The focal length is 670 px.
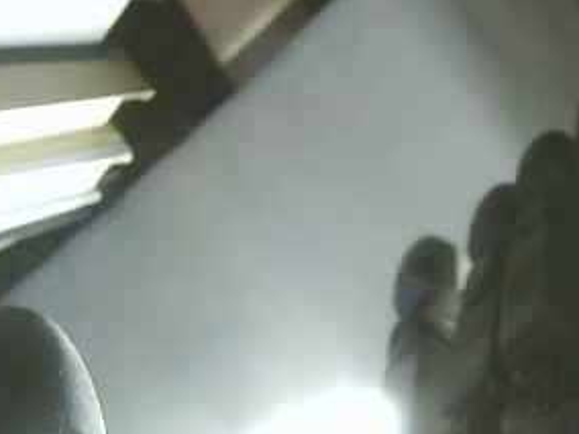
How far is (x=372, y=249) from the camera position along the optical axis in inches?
16.58

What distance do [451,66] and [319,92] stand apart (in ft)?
0.261

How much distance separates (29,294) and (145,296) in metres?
0.124

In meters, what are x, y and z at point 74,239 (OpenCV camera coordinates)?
(-0.158, 0.021, 0.562)

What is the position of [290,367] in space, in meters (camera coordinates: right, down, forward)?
(-0.001, 0.109, 0.496)

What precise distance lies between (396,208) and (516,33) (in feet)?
0.376

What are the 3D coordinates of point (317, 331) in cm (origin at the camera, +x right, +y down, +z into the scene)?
(1.7, 7.8, 47.0)

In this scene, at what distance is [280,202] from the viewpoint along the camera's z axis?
44.7cm

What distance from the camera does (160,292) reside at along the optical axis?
21.11 inches

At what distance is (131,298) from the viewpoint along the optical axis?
21.81 inches

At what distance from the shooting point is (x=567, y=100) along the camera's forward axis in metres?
0.372

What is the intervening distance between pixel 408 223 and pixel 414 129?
0.056 meters

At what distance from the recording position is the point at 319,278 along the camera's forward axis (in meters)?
0.452

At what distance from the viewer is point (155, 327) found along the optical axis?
551mm

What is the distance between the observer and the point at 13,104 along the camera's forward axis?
0.290 metres

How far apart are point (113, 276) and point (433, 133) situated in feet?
0.956

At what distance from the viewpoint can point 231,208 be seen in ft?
1.542

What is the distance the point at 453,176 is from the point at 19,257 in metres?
0.382
